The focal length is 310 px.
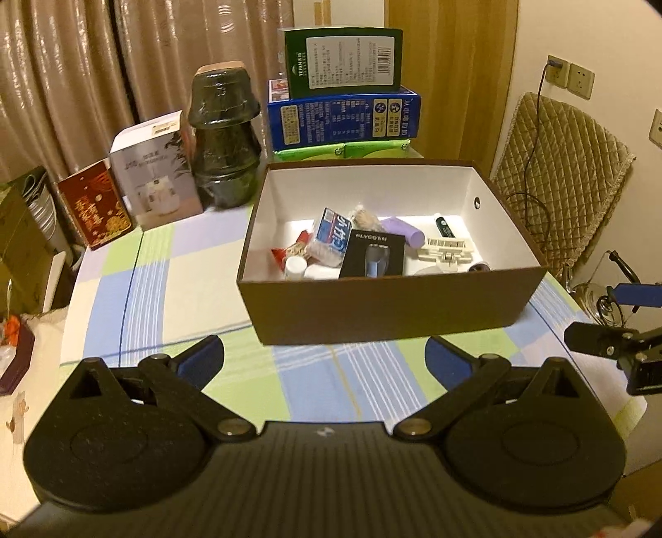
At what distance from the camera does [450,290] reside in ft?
0.971

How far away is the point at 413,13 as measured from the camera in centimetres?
54.9

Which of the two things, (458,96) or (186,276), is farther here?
(458,96)

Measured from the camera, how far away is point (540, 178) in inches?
29.44

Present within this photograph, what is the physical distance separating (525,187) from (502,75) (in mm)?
380

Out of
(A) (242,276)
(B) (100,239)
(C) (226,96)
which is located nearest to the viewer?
(A) (242,276)

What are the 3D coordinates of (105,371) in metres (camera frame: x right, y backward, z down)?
(-0.065, -0.070, 0.032)

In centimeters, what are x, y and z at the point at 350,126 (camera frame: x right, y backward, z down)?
(4.5, -51.9, -24.9)

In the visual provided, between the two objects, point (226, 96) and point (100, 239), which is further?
point (100, 239)

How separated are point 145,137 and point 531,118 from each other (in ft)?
3.264

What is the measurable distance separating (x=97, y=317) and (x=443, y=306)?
499 millimetres

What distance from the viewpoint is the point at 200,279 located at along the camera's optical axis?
1.465 ft

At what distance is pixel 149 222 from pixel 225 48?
106.2cm

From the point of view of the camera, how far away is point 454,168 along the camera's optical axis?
457 millimetres

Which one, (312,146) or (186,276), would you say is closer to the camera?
(186,276)

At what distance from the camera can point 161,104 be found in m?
1.181

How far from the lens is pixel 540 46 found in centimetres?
59.3

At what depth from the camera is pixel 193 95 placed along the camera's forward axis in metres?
0.418

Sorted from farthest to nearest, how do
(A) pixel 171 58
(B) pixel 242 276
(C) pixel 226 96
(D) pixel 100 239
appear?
(A) pixel 171 58, (D) pixel 100 239, (C) pixel 226 96, (B) pixel 242 276

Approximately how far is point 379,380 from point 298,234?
0.277 metres

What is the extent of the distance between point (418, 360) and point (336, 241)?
0.200 m

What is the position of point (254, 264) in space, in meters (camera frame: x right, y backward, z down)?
(-0.082, -0.351, 0.000)

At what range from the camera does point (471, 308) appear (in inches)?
12.67
